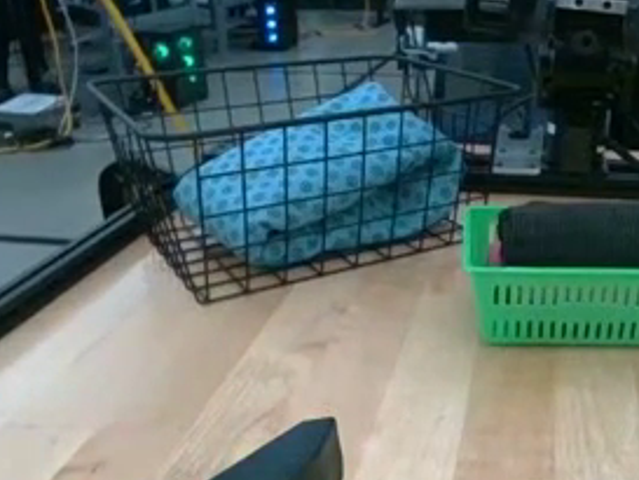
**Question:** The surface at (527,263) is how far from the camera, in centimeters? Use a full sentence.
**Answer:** The distance from the camera to the surface at (527,263) is 46.6 cm.

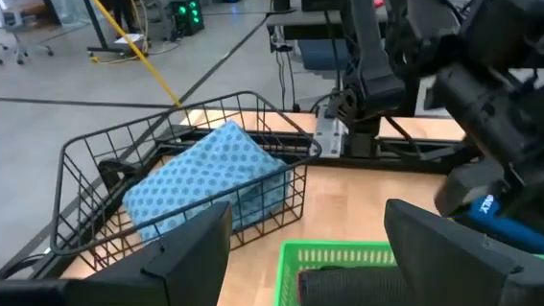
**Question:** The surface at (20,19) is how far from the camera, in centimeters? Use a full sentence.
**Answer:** The distance from the camera to the surface at (20,19) is 455.0 cm.

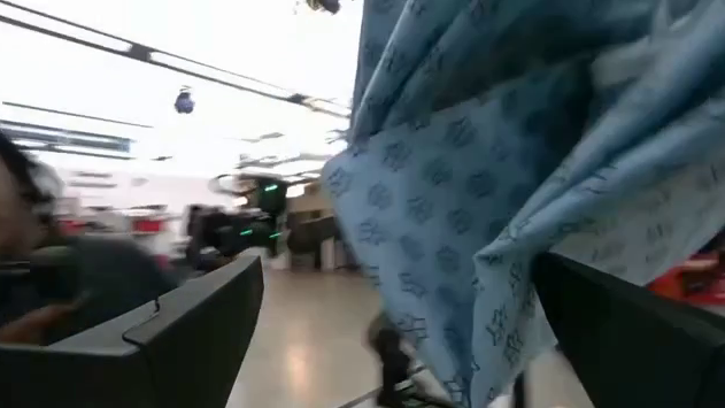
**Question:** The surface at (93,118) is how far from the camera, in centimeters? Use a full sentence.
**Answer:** The distance from the camera to the surface at (93,118) is 361.1 cm.

